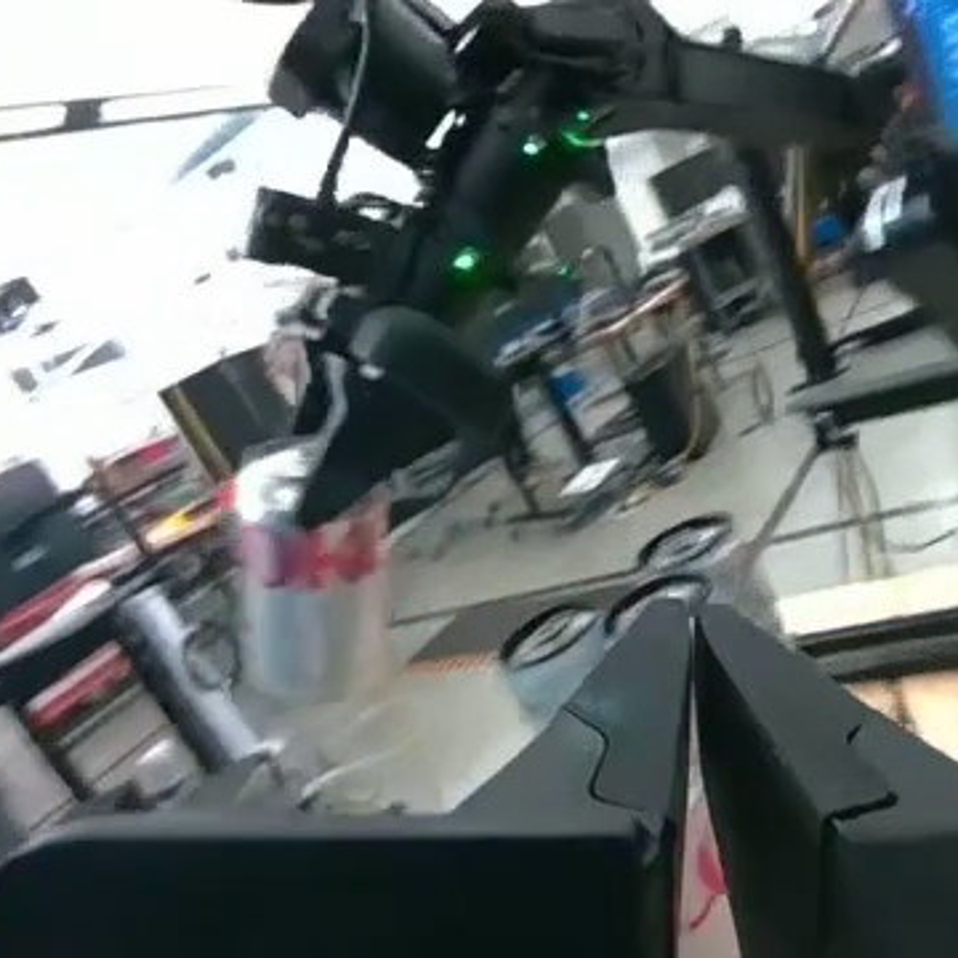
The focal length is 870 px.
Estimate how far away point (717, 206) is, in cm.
526.8
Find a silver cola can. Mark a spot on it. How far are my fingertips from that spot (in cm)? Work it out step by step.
Where the fingertips would meet: at (691, 637), depth ≈ 11.0 cm
Silver cola can: at (312, 570), depth ≈ 38.3 cm
Forward = object depth - fingertip depth = 38.3 - 11.0 = 27.3 cm
Right of the fingertips ≈ -14.3 cm
Down from the fingertips ≈ 1.8 cm
Distance = sqrt(forward^2 + right^2 + down^2) = sqrt(27.3^2 + (-14.3)^2 + 1.8^2) = 30.9 cm
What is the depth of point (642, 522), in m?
4.05
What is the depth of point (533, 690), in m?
0.39
